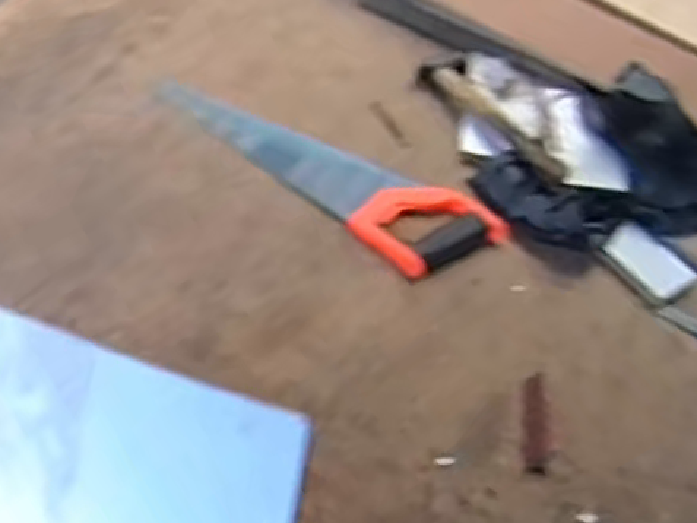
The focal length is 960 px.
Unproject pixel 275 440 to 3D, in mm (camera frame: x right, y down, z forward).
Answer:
(-38, 94, 496)

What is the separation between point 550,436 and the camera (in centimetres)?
91.8

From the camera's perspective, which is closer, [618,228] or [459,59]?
[618,228]

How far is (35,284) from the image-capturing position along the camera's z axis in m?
0.935

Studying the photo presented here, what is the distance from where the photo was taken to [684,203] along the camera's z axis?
1122 millimetres

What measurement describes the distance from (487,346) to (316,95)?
404 mm

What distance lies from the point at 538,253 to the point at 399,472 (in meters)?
0.304

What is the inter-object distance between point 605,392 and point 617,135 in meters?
0.355

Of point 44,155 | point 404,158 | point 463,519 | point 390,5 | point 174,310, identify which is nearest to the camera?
point 463,519

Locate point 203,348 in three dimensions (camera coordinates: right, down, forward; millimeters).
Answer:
(-142, 86, 932)

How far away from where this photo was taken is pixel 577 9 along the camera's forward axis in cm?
126.3

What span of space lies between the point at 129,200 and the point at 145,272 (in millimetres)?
121

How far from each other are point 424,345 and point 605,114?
0.399m

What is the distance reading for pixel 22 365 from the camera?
2.351ft

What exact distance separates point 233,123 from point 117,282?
0.248 metres

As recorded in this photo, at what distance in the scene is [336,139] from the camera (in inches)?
46.27

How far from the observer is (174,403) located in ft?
1.830

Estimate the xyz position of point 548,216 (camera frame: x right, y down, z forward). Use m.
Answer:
(0.215, -0.047, 1.077)

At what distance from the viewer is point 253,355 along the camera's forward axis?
3.045 feet

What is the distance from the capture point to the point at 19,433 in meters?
0.708

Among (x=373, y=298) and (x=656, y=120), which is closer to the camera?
(x=373, y=298)

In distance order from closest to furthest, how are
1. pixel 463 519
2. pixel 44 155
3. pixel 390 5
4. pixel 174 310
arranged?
pixel 463 519
pixel 174 310
pixel 44 155
pixel 390 5

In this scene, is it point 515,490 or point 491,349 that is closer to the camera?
point 515,490
